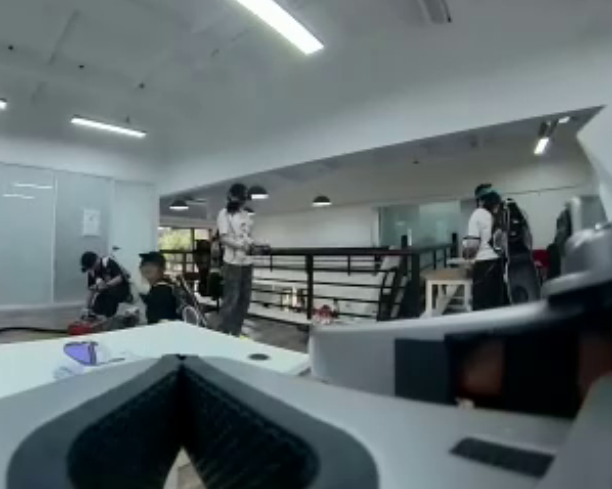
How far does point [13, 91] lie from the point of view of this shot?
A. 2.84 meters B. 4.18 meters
A
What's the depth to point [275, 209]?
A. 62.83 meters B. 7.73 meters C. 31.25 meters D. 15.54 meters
B
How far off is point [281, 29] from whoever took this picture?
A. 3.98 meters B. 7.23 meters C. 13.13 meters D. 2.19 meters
D
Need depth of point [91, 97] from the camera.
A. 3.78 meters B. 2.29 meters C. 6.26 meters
A
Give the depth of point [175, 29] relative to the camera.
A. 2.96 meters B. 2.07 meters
A
